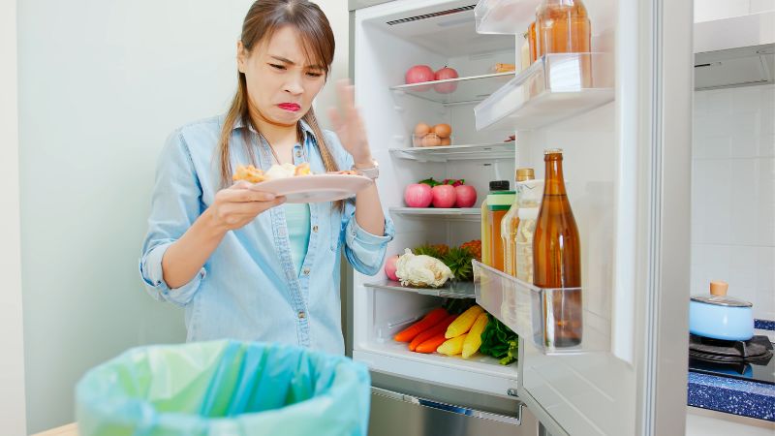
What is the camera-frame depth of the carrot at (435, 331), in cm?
183.2
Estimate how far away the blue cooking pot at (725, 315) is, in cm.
114.1
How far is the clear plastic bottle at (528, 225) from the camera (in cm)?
89.6
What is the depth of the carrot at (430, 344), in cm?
171.1
